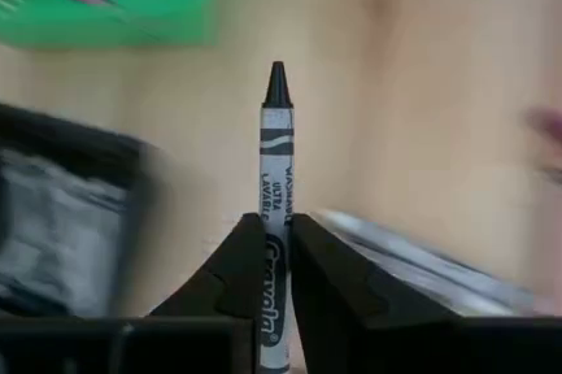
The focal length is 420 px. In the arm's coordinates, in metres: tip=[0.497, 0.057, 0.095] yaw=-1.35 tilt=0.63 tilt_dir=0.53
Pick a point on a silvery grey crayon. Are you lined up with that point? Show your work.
Silvery grey crayon: at (275, 247)
Going straight down, the gripper lands at: (307, 242)
Error right in the picture ~ 0.000 m
Error up in the picture ~ -0.005 m
Picture right, in the arm's axes = (cos(yaw), sin(yaw)) = (cos(-1.35), sin(-1.35)) = (0.219, -0.976)
Picture up, in the arm's axes = (-sin(yaw), cos(yaw)) = (0.976, 0.219)
Move = error right * picture right + error up * picture up = 0.000 * (0.219, -0.976) + (-0.005) * (0.976, 0.219) = (-0.005, -0.001) m
New position = tip + move = (0.497, 0.057) + (-0.005, -0.001) = (0.492, 0.056) m
Distance to move = sqrt((-0.005)**2 + (-0.001)**2) = 0.005 m
Lined up (within 0.02 m)? 0.005 < 0.02, so yes
